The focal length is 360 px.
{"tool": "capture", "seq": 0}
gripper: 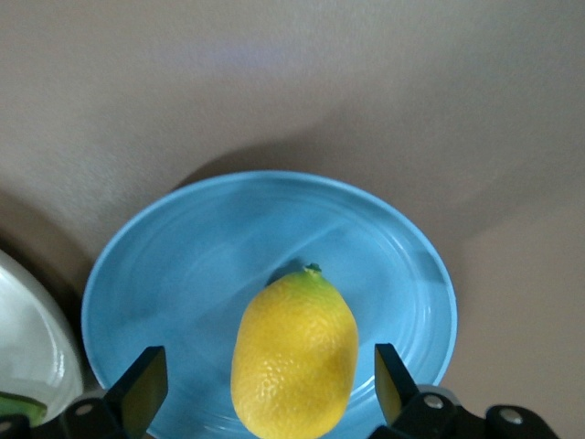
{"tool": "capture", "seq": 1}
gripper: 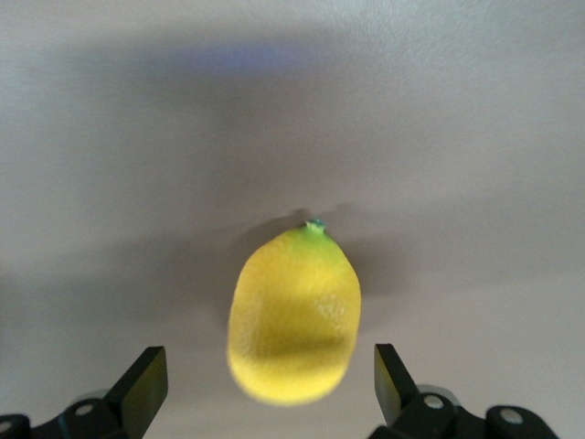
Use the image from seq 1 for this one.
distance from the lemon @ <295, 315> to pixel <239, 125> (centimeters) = 9.1
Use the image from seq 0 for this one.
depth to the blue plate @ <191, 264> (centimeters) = 19.7
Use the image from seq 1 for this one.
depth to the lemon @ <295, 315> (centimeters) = 14.7
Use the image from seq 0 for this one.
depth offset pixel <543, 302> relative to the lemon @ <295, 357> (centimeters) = 6.0
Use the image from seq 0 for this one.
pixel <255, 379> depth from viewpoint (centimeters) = 16.4
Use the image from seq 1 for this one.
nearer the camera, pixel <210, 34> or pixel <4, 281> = pixel <210, 34>
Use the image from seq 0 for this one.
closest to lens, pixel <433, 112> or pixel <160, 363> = pixel <160, 363>
